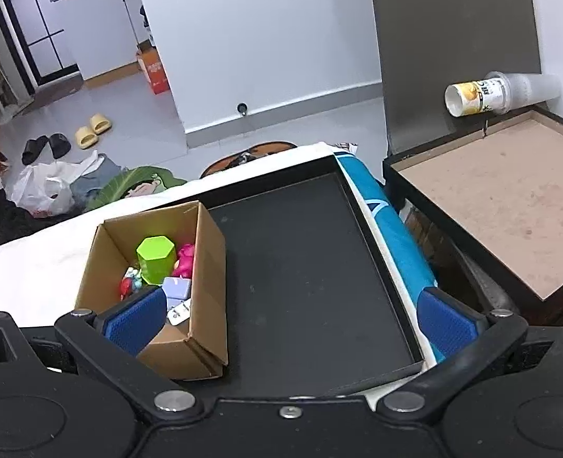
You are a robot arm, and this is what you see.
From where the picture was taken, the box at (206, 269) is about 44.4 cm away.
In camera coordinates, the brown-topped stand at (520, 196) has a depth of 53.4 cm.
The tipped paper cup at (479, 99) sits 63.0 cm from the camera.
